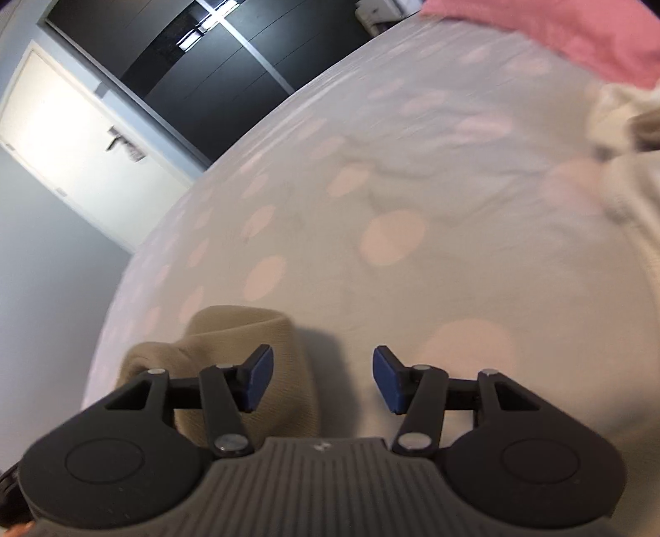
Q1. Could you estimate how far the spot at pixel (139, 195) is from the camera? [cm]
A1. ~201.3cm.

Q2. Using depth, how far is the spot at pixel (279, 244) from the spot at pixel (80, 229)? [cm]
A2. ~241.0cm.

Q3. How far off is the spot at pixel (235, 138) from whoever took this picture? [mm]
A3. ~1954mm.

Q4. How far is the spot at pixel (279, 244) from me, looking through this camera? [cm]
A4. ~40.5cm.

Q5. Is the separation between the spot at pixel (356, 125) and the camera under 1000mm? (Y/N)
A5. Y.

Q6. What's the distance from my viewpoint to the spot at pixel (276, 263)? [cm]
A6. ~38.5cm.

